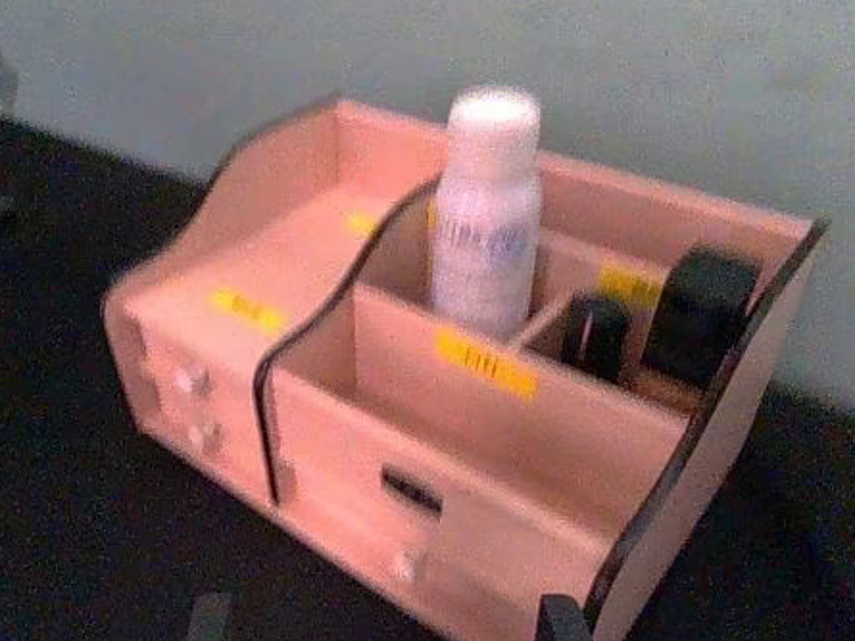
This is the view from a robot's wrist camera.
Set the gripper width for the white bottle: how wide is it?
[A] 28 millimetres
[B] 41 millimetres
[B]

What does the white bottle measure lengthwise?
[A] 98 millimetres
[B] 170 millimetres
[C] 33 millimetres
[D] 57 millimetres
[A]

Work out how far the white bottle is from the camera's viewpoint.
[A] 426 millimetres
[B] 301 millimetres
[B]

